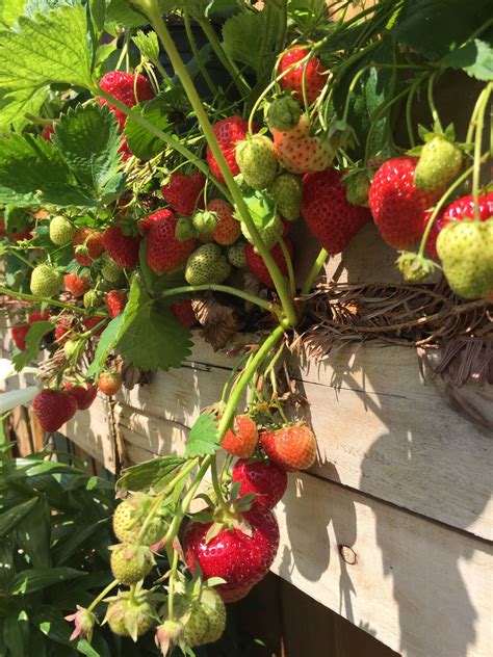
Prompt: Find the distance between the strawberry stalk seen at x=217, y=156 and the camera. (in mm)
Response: 420 mm

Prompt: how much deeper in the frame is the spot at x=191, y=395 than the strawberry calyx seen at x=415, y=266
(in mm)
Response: 281 mm

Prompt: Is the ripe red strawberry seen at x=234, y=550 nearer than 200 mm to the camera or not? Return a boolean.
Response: false

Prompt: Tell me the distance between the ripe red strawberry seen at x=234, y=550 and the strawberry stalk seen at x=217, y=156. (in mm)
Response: 185 mm

